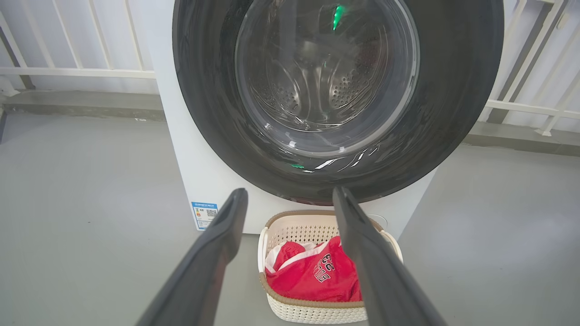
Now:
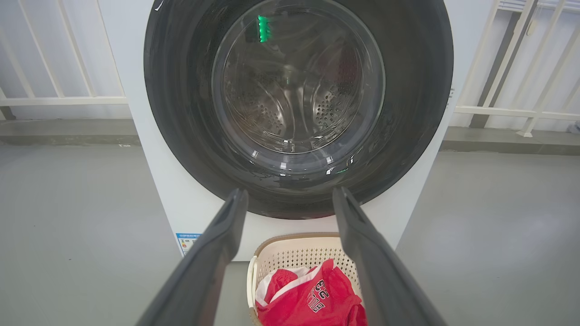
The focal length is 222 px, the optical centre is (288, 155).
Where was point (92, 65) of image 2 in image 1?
[111, 37]
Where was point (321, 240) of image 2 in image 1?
[330, 218]
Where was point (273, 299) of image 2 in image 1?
[281, 268]
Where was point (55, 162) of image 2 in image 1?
[74, 132]
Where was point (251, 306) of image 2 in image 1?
[261, 271]
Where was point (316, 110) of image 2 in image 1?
[332, 92]
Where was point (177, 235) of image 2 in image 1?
[193, 204]
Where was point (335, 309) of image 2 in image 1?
[340, 281]
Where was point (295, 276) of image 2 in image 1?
[303, 249]
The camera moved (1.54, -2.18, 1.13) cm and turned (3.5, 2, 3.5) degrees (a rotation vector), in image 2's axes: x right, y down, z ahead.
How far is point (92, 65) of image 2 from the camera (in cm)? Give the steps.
In image 1: (111, 37)
Lens distortion: too large to triangulate
Depth ~ 105.7 cm
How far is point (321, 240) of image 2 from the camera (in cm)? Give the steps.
In image 1: (330, 218)
Lens distortion: small
Without the rotation = (330, 218) rotated by (-3.5, -2, -3.5) degrees = (327, 230)
Parallax in y = 230 - 240 = -10 px
Pixels from centre = 230 - 155 = 75 px
Depth = (focal length * move down - pixels from centre * move ahead) / parallax = (222 * (-2.18) - 75 * 1.13) / (-10) = (-483.96 - 84.75) / (-10) = -568.71 / (-10) = 56.9 cm
